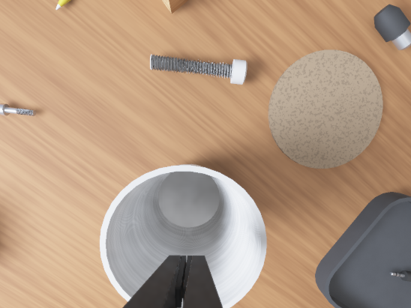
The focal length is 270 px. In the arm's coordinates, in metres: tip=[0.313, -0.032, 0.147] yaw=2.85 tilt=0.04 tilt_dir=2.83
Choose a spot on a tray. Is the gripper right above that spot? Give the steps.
Tray: at (386, 294)
Spot straight below the gripper: (190, 200)
Error right in the image ≈ 0.196 m
Error up in the image ≈ -0.100 m
Image right, in the arm's axes = (cos(yaw), sin(yaw)) = (cos(2.85), sin(2.85)) = (-0.958, 0.287)
Image up, in the arm's axes = (-sin(yaw), cos(yaw)) = (-0.287, -0.958)
Move = error right * image right + error up * image up = 0.196 * (-0.958, 0.287) + (-0.100) * (-0.287, -0.958) = (-0.159, 0.152) m
Goal = tip + move = (0.313, -0.032) + (-0.159, 0.152) = (0.154, 0.120) m
Length of the move = sqrt((-0.159)^2 + 0.152^2) = 0.220 m
Lined up (within 0.02 m)? 0.220 >= 0.02, so no
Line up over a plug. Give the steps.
Plug: at (394, 27)
Spot straight below the gripper: (190, 200)
Error right in the image ≈ 0.161 m
Error up in the image ≈ 0.143 m
Image right, in the arm's axes = (cos(yaw), sin(yaw)) = (cos(2.85), sin(2.85)) = (-0.958, 0.287)
Image up, in the arm's axes = (-sin(yaw), cos(yaw)) = (-0.287, -0.958)
Move = error right * image right + error up * image up = 0.161 * (-0.958, 0.287) + 0.143 * (-0.287, -0.958) = (-0.195, -0.091) m
Goal = tip + move = (0.313, -0.032) + (-0.195, -0.091) = (0.118, -0.123) m
Length of the move = sqrt((-0.195)^2 + (-0.091)^2) = 0.215 m
Lined up already (within 0.02 m)? 0.215 >= 0.02, so no
